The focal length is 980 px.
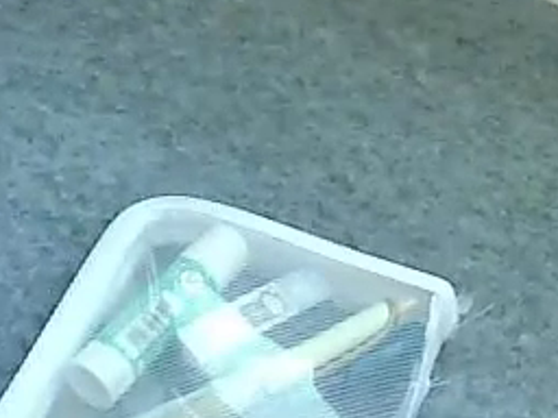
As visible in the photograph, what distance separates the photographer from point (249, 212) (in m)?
0.389

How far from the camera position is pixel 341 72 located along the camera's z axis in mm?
462

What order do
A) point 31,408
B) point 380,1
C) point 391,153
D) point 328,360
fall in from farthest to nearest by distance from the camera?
point 380,1, point 391,153, point 328,360, point 31,408

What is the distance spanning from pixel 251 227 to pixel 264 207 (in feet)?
0.059

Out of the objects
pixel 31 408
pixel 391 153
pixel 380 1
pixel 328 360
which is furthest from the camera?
pixel 380 1

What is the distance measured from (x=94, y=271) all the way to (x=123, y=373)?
4.1 cm

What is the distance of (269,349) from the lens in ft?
1.118

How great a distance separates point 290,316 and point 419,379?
2.01 inches

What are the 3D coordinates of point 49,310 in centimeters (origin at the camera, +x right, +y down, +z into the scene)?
(-8.0, 3.5, 33.8)

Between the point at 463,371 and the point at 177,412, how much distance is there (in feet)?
0.347

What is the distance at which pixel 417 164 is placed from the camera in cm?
42.6

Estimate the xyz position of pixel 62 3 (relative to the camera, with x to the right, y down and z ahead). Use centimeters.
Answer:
(-10.0, -9.4, 46.3)

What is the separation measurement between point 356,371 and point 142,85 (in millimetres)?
166

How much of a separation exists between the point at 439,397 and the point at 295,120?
147mm

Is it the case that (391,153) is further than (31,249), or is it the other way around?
(391,153)

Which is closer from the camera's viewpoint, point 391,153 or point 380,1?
point 391,153

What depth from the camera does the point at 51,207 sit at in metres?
0.372

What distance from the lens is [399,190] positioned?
16.26 inches

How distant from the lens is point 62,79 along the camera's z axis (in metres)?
0.425

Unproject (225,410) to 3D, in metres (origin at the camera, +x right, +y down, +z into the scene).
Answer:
(-0.018, 0.067, 0.320)

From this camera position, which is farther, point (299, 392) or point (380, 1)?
point (380, 1)

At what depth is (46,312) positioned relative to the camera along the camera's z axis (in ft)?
1.105

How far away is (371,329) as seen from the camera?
0.357 m
